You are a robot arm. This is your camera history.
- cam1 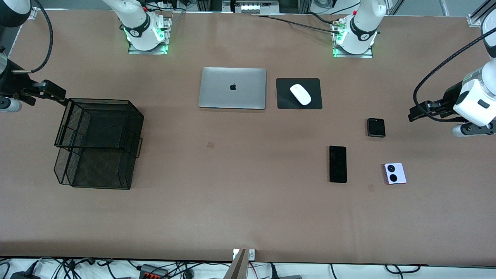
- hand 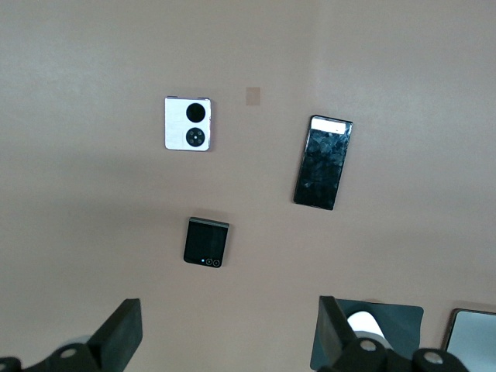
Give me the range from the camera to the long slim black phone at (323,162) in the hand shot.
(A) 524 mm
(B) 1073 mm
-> A
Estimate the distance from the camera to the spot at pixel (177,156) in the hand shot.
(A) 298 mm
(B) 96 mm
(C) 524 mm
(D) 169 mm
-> C
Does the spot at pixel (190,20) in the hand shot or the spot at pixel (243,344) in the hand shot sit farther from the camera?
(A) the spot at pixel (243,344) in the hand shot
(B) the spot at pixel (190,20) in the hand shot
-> A
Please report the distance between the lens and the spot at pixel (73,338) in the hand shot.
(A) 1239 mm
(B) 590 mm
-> B
